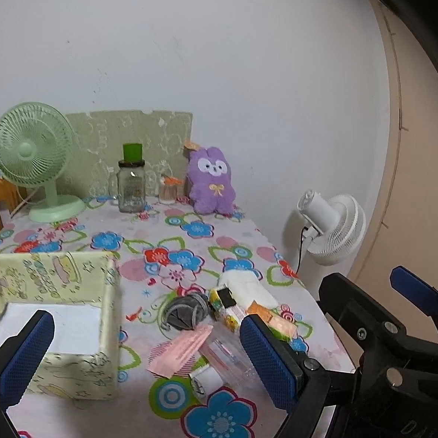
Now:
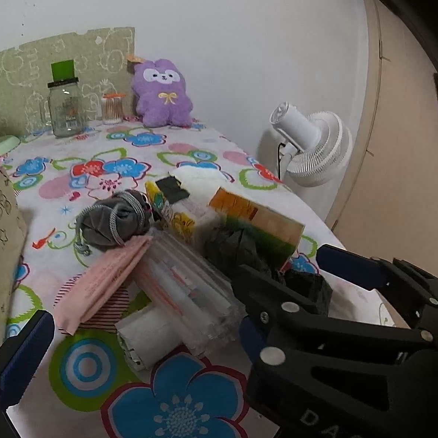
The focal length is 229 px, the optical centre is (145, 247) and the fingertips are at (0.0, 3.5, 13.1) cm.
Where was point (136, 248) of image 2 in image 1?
[204, 332]
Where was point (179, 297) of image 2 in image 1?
[226, 360]
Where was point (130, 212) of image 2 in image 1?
[200, 308]
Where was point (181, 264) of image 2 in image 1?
[227, 343]
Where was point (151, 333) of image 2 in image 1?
[212, 379]
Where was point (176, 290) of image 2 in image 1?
[224, 356]
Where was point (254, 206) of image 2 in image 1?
[271, 314]
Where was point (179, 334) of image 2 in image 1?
[226, 381]
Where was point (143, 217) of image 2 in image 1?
[206, 311]
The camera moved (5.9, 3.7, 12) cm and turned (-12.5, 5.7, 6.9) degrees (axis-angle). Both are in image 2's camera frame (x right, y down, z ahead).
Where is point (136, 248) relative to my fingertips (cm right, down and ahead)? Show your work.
Match in image 1: (204, 332)
Lens distortion: too large to triangulate
Estimated depth: about 16.3 cm
Right of the camera = (x - centre x) * depth / focal length = (136 - 145) * 16.3 / 229 = -0.6 cm
Down from the camera = (y - centre y) * depth / focal length = (248 - 247) * 16.3 / 229 = 0.1 cm
Offset = (right, down, depth) - fingertips = (-0.6, 0.1, 16.3) - (0.0, 3.5, 13.1) = (-0.6, -3.4, 3.2) cm
Between the fingers? no
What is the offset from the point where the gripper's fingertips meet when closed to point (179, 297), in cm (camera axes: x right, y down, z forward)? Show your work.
Match in image 1: (226, 360)
Lens distortion: too large to triangulate
Estimated depth: about 12.8 cm
Right of the camera = (x - centre x) * depth / focal length = (179 - 145) * 12.8 / 229 = 1.9 cm
Down from the camera = (y - centre y) * depth / focal length = (297 - 247) * 12.8 / 229 = 2.8 cm
Offset = (right, down, depth) - fingertips = (1.9, 2.8, 12.8) - (0.0, 3.5, 13.1) = (1.9, -0.7, -0.3) cm
Between the fingers? yes
